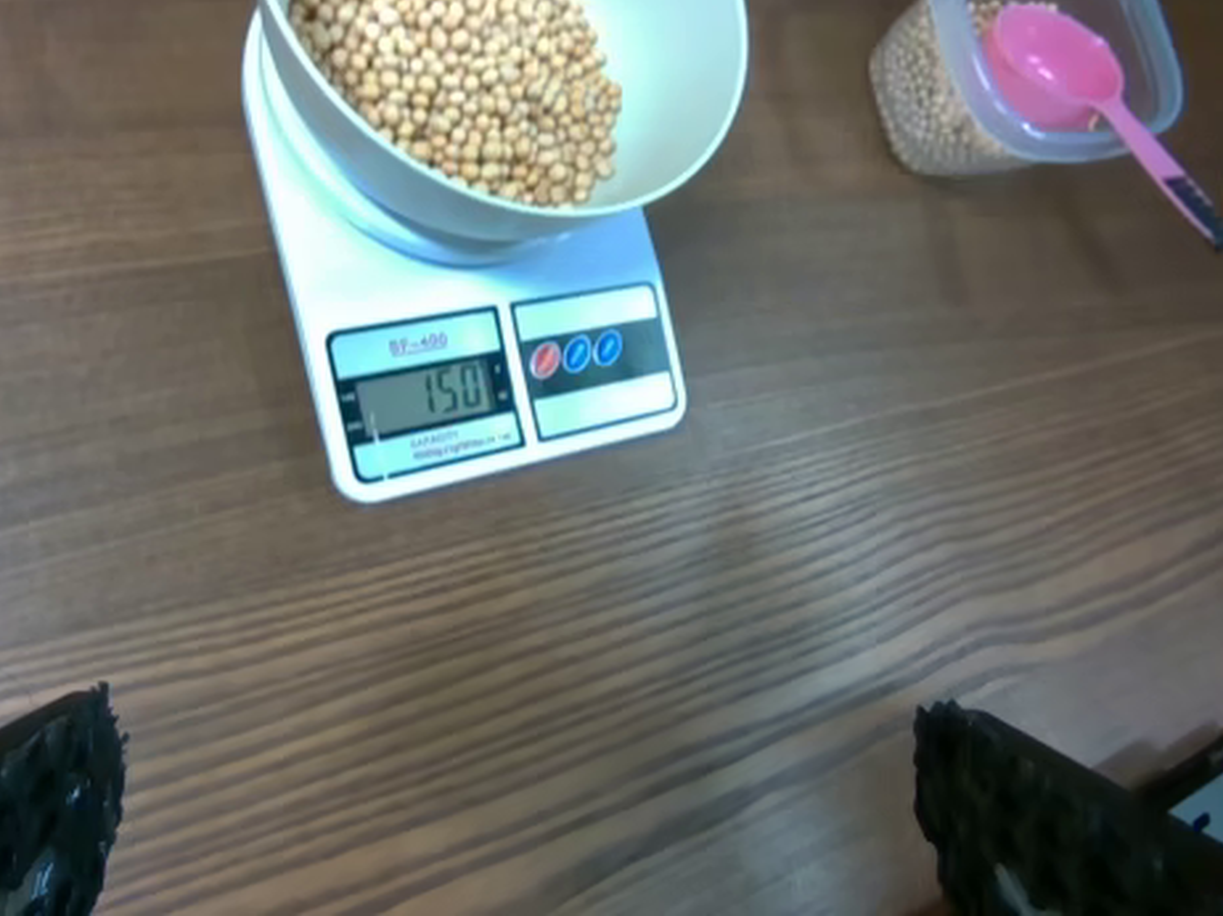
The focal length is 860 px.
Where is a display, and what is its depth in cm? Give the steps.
Pixel: (427, 398)
Endpoints: (360, 411), (487, 385)
Span in pixels = sqrt((487 - 360)**2 + (411 - 385)**2) = 130 px
True span ~ 4.9 cm
Depth = focal length * true span / span in pixels = 860 * 4.9 / 130 = 32.4 cm
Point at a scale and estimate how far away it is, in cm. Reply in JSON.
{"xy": [488, 348], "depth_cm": 32.7}
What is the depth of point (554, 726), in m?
0.332
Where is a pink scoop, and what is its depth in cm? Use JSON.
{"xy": [1057, 59], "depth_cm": 44.9}
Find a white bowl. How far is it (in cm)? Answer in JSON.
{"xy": [663, 6], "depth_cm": 32.0}
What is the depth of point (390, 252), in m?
0.314
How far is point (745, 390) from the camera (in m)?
0.396
